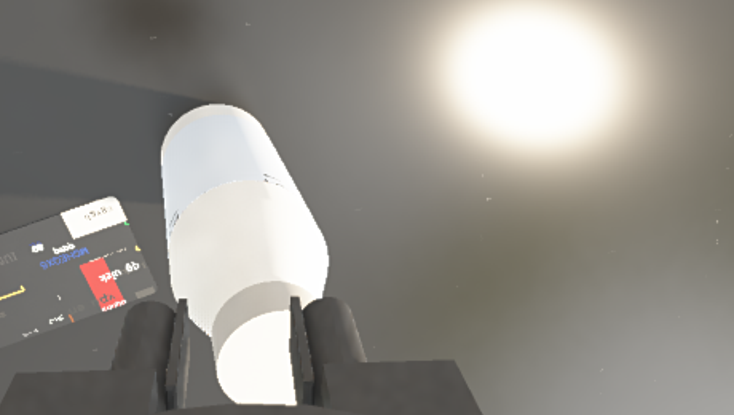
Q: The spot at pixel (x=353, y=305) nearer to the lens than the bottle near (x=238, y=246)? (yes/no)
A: No
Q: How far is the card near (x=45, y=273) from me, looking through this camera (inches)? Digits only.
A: 10.4
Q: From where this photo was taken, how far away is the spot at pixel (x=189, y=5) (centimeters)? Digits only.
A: 23.8
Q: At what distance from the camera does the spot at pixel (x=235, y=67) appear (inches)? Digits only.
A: 10.0
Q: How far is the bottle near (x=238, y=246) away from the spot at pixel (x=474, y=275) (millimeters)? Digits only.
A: 202
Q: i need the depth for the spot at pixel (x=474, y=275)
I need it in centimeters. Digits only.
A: 34.4
